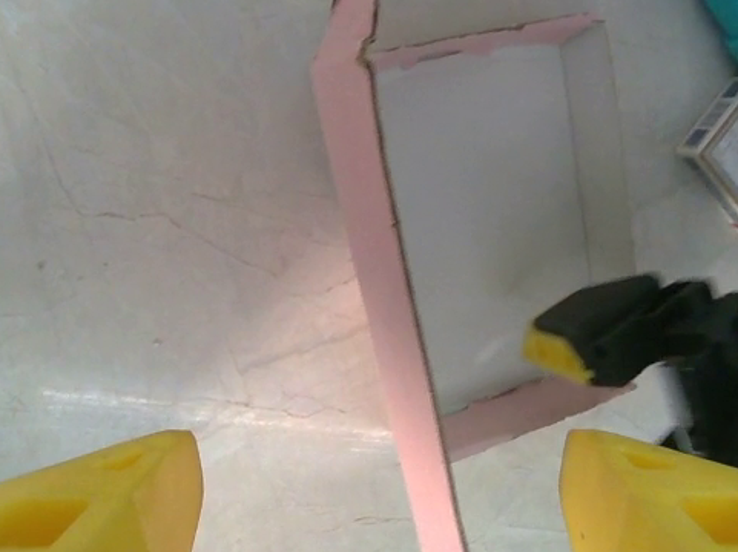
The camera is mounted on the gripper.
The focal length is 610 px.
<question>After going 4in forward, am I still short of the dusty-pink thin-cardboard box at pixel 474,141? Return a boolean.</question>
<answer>true</answer>
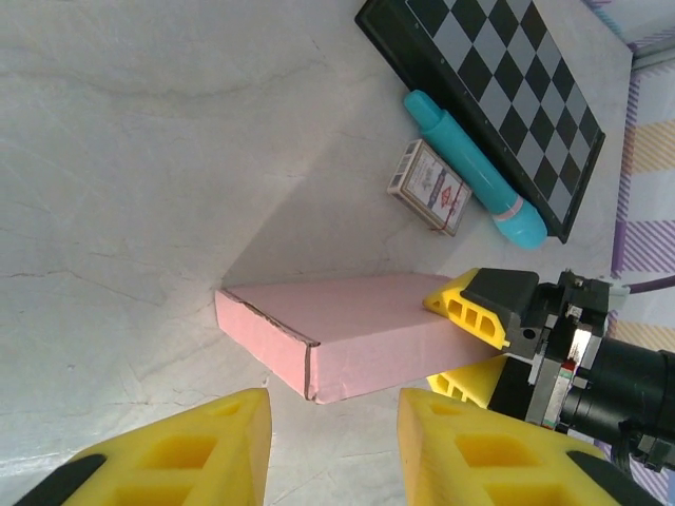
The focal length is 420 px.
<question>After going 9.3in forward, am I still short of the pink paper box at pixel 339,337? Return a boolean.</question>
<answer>false</answer>
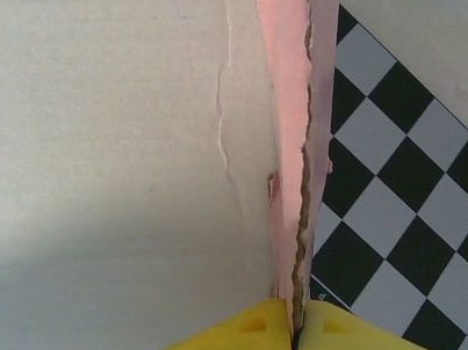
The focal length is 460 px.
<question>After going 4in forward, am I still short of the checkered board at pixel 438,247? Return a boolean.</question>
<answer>true</answer>
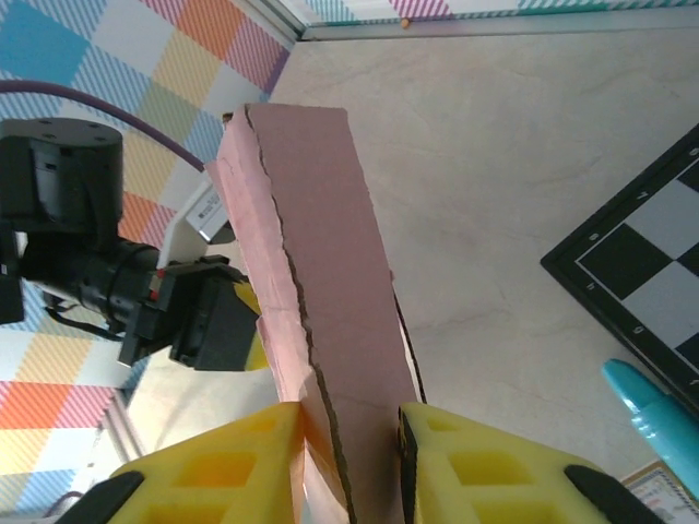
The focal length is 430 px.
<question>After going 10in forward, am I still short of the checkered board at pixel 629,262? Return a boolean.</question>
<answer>false</answer>
